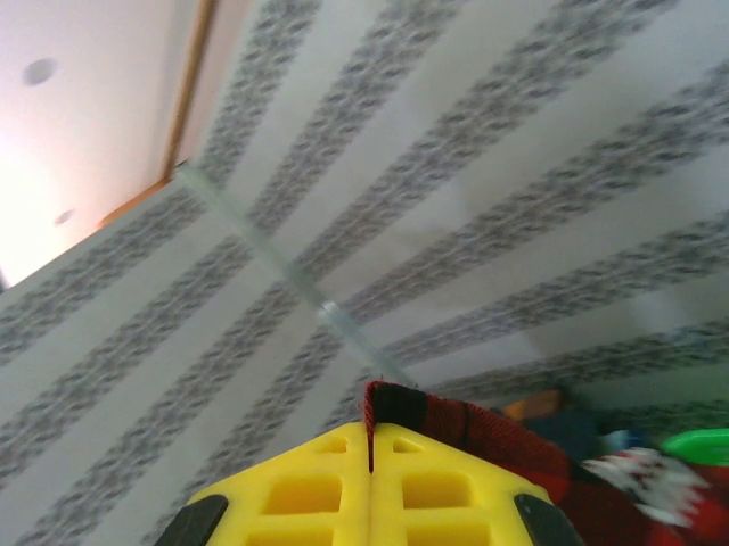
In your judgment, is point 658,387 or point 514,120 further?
point 658,387

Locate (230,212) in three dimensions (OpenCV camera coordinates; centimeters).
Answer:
(-27.9, -13.7, 93.1)

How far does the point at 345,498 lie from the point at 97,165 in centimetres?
353.1

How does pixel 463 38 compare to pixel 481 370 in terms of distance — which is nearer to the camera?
pixel 463 38

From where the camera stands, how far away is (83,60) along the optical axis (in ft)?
7.022

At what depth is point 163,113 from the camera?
10.232 feet

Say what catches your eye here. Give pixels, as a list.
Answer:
- red cloth (456, 421)

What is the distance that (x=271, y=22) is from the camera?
60.0 centimetres

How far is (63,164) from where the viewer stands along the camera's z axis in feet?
8.831

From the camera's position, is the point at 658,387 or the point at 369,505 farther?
the point at 658,387

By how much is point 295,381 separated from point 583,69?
2.355ft

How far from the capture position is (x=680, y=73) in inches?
15.80

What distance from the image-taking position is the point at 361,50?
55.8 cm

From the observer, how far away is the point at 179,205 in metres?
0.894

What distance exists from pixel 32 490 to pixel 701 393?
0.966 meters

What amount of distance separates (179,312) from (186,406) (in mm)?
172

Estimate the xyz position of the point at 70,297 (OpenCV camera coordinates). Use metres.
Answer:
(-0.497, 0.033, 0.748)

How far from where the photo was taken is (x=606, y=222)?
53.1 cm
